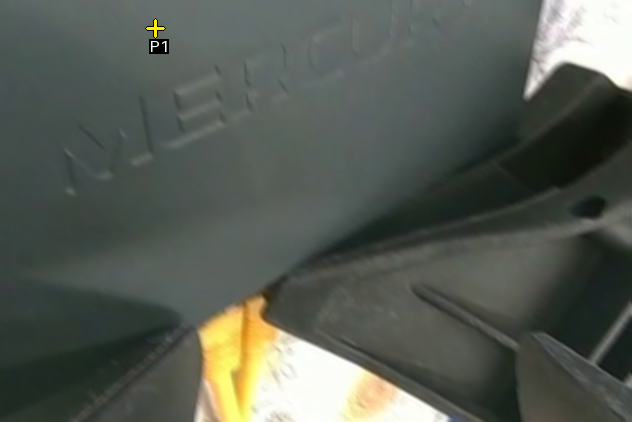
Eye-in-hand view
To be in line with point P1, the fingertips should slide 3.0 cm left.
